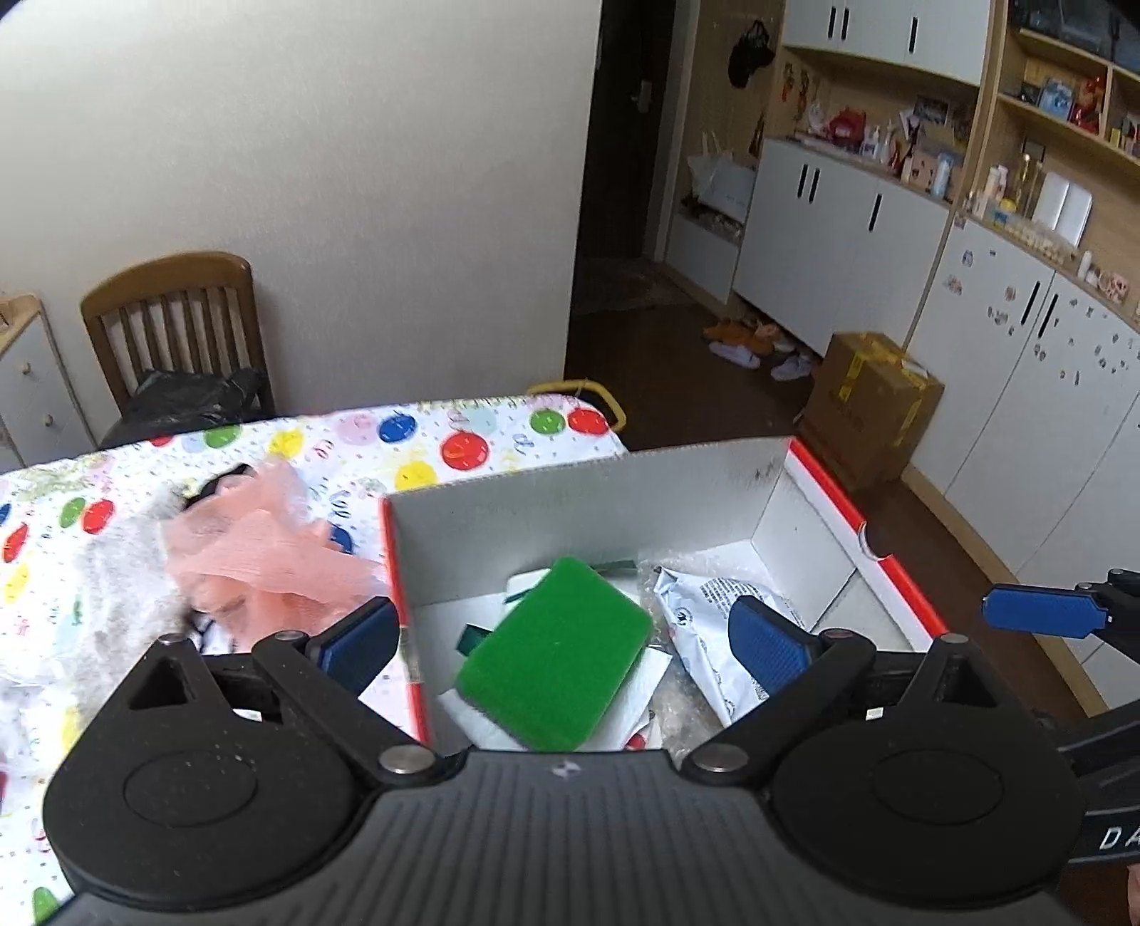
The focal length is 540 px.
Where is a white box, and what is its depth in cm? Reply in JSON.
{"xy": [757, 503], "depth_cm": 39.0}
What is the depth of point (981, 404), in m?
1.31
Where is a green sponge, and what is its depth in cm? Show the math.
Pixel: (552, 667)
Edge pixels: (506, 617), (611, 700)
Size in the image = √((611 − 506)² + (700 − 617)²) = 134 px
Real size ≈ 6.9 cm
Depth = focal length × real size ÷ size in the image = 540 × 6.9 ÷ 134 = 27.8 cm
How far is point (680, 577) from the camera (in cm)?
30.2
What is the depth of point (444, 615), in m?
0.35
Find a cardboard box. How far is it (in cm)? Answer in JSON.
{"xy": [873, 403], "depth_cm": 146.4}
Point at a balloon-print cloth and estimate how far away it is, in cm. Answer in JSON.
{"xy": [350, 458], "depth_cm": 45.4}
